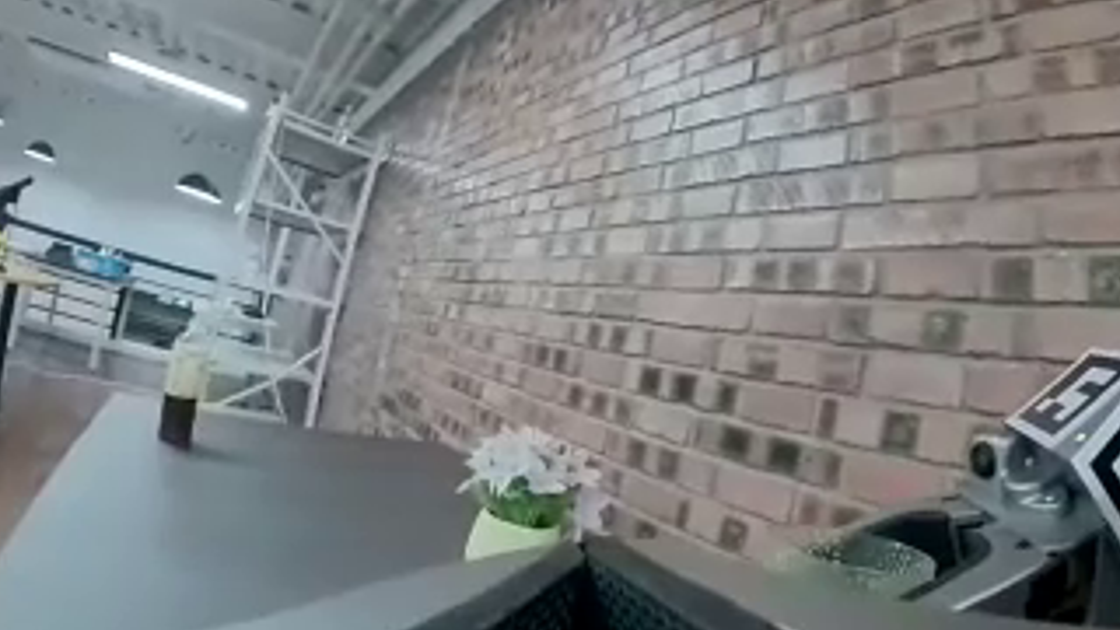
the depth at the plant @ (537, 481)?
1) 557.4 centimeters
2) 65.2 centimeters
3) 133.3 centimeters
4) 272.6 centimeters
2)
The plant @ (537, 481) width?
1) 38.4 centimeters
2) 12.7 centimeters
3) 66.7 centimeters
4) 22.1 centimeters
2)
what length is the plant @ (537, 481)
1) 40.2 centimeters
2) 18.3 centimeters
2)
